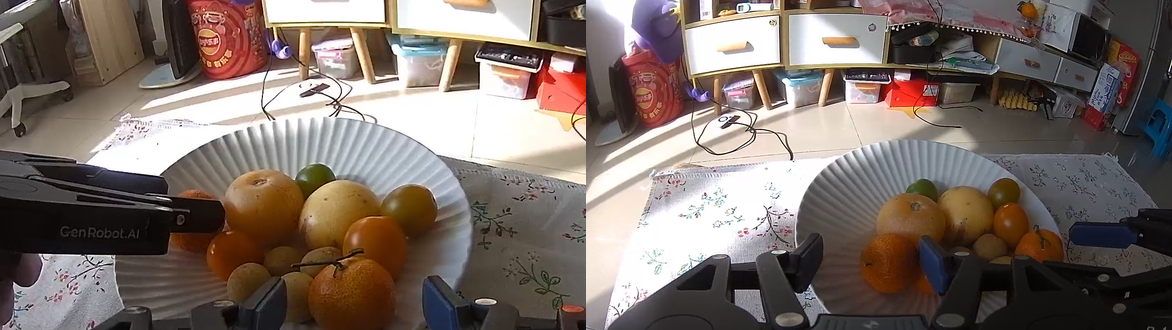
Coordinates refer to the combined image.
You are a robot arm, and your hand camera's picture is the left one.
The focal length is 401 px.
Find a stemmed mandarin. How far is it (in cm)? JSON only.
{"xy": [352, 297], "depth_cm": 15.6}
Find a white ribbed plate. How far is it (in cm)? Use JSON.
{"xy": [357, 138], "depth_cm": 28.8}
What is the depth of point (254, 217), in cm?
22.1
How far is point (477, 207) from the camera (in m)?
0.264
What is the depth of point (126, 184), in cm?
20.2
